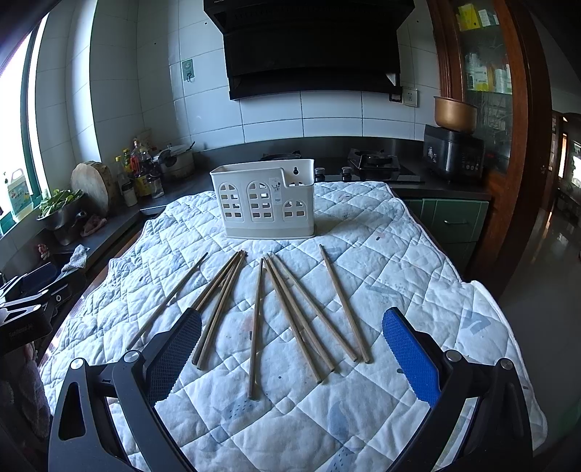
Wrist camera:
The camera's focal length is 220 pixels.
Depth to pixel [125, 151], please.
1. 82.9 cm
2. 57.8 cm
1.
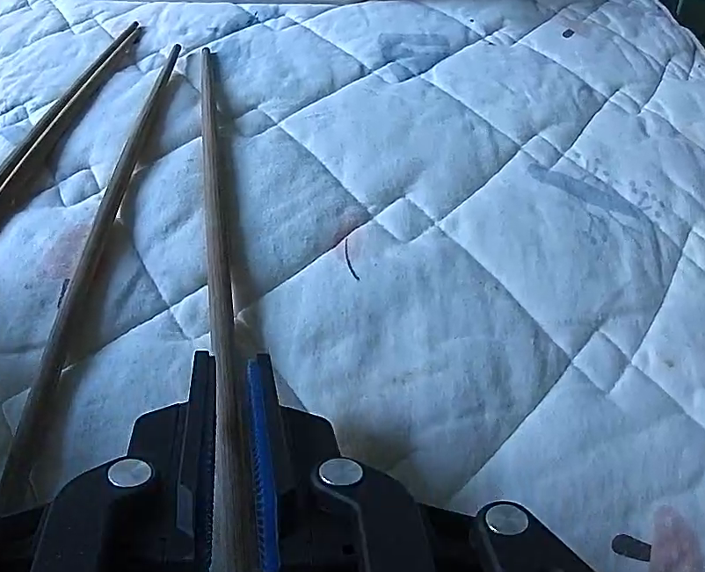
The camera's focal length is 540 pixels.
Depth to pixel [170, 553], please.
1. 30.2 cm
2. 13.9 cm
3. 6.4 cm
3.
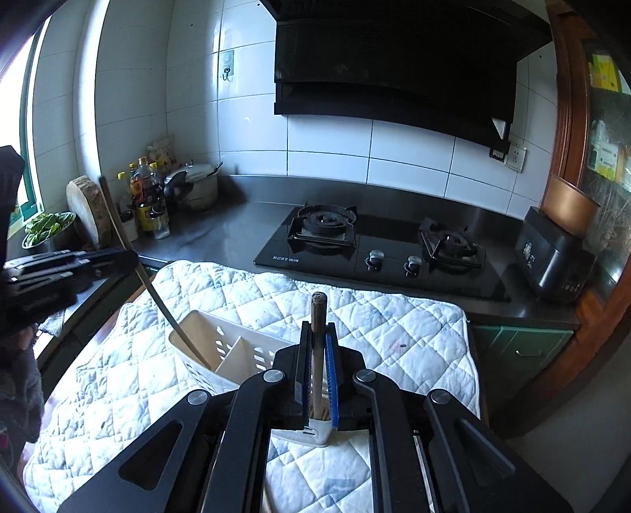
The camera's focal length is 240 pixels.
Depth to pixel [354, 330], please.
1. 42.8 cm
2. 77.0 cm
1.
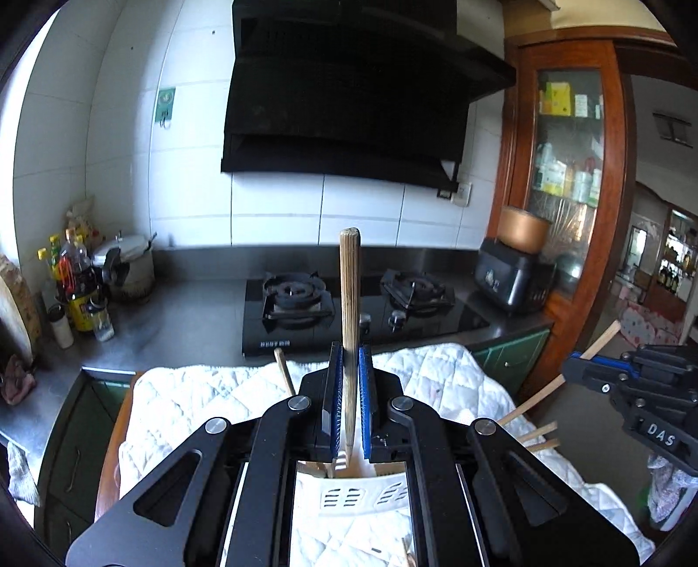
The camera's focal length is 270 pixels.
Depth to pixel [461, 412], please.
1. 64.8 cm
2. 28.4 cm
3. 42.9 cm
3.
